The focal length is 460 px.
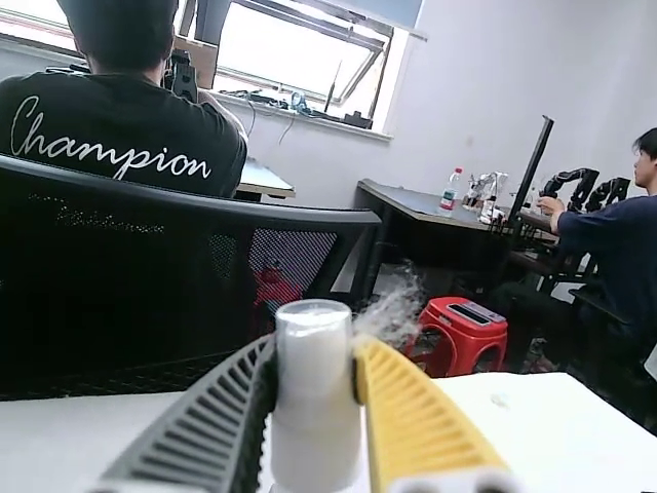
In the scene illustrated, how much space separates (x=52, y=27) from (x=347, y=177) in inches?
51.08

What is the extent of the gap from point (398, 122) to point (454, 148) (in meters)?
0.342

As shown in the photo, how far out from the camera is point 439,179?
237.8cm

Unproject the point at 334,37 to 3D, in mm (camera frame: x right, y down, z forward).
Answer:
(21, -934, 2058)

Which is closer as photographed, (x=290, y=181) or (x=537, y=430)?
(x=537, y=430)

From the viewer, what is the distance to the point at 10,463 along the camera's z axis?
1.092 ft

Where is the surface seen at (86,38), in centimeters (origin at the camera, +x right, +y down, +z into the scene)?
(-37.4, -32.3, 71.5)

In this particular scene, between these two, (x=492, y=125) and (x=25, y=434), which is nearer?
(x=25, y=434)

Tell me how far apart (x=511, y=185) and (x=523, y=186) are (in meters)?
0.552

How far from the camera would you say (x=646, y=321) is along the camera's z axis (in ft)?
4.714

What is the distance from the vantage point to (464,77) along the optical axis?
222.9 cm

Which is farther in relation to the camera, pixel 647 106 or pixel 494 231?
pixel 647 106

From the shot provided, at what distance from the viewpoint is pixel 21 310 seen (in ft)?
1.744

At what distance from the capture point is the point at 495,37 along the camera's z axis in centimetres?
220.4

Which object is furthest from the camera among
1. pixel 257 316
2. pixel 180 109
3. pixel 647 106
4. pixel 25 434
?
pixel 647 106

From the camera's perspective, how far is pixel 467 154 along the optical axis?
2376 millimetres

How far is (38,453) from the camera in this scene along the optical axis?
347 mm

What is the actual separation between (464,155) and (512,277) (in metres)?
0.700

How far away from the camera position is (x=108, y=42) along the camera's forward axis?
715mm

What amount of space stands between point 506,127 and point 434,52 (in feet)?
1.871

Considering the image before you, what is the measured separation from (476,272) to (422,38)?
3.749ft

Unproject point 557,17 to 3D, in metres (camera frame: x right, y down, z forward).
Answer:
(1.117, -1.126, 2.267)

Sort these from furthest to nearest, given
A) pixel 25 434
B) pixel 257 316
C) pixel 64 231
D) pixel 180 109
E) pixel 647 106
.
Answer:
pixel 647 106, pixel 180 109, pixel 257 316, pixel 64 231, pixel 25 434
